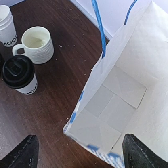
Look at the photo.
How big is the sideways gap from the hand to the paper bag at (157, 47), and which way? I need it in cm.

Right by 19 cm

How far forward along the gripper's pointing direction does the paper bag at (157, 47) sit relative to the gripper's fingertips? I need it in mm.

About 231 mm

